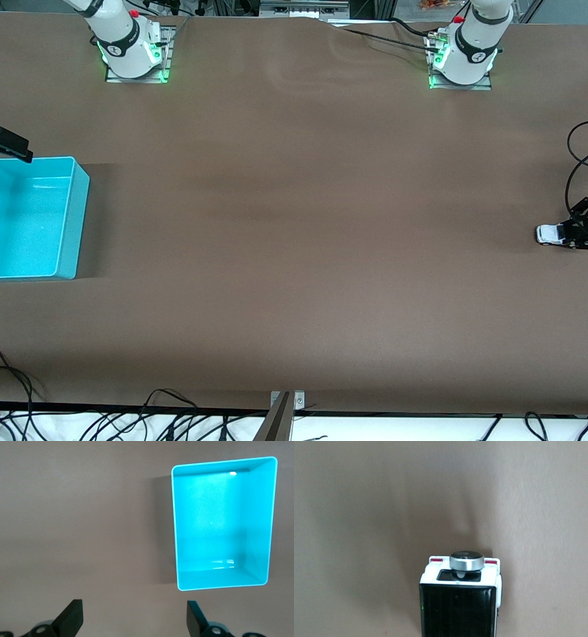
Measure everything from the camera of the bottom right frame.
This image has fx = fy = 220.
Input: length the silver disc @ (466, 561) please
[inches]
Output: 0.8 in
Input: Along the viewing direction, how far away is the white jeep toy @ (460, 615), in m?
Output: 0.124 m
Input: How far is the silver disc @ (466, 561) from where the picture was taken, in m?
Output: 0.127 m
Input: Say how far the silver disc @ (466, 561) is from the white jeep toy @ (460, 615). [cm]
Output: 3.0 cm
